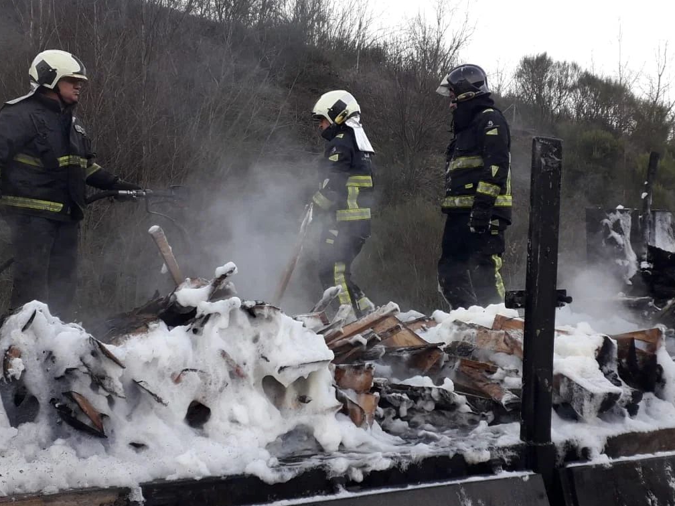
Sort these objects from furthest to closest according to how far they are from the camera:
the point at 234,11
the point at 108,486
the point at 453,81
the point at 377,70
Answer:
the point at 377,70
the point at 234,11
the point at 453,81
the point at 108,486

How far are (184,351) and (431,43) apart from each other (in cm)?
1580

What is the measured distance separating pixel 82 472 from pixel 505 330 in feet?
6.04

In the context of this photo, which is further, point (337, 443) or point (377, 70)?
point (377, 70)

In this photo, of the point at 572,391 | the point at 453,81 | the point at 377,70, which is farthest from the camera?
the point at 377,70

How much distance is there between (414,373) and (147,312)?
998mm

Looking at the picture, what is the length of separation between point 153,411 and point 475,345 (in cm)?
146

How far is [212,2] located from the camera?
43.1 ft

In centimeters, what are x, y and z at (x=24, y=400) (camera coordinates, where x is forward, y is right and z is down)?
(174, -67, 32)

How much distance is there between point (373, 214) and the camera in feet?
43.6

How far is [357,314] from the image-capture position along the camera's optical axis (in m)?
5.54

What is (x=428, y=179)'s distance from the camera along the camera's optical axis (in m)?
15.7

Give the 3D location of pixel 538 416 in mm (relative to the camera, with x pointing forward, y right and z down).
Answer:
(1932, 496, 404)

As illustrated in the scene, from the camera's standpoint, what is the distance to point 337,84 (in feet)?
56.1

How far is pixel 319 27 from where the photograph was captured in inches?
704

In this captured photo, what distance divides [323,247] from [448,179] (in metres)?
1.50

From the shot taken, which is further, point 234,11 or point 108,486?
point 234,11

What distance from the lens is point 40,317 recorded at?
1.84 meters

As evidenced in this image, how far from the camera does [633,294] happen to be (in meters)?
4.22

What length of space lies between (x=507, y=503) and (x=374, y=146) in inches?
571

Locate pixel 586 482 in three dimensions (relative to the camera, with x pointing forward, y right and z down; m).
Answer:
(1.94, 0.62, 0.57)

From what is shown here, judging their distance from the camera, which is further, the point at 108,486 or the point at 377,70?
the point at 377,70

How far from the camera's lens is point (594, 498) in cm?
193
